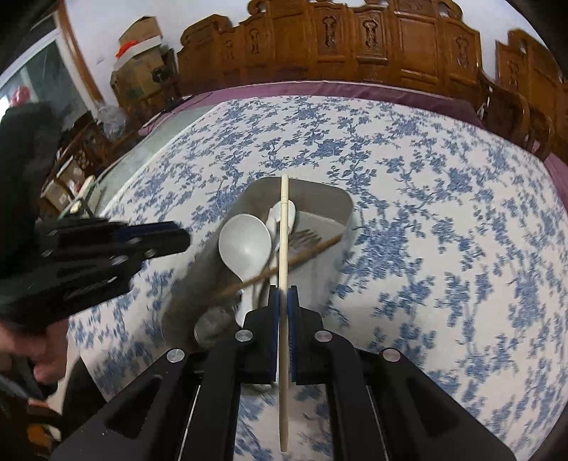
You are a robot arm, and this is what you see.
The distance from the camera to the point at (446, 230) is 0.22 metres.
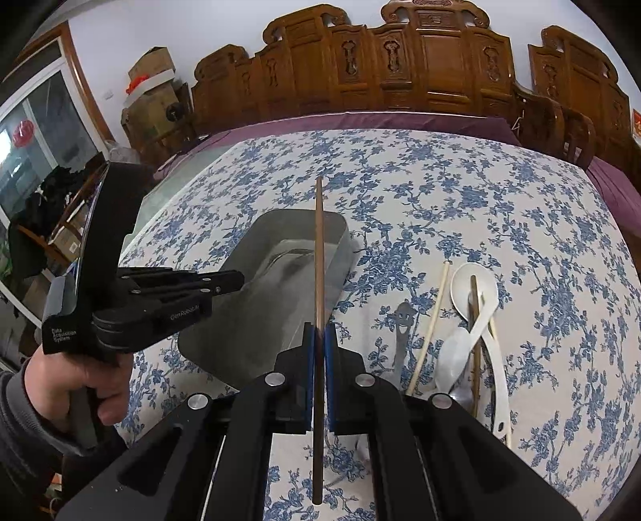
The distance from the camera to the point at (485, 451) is 0.04 metres.
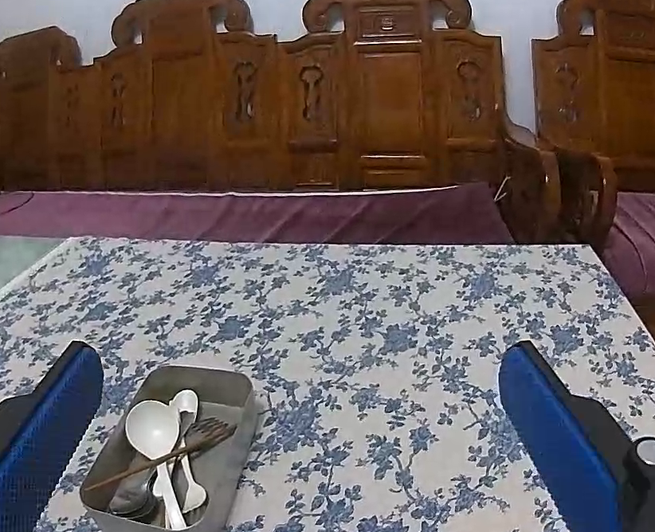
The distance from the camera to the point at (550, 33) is 1.31 metres.
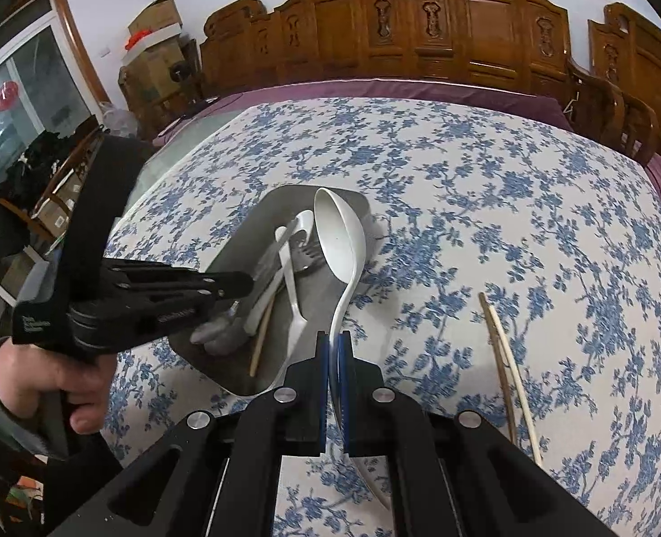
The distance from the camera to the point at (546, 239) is 0.24 metres.
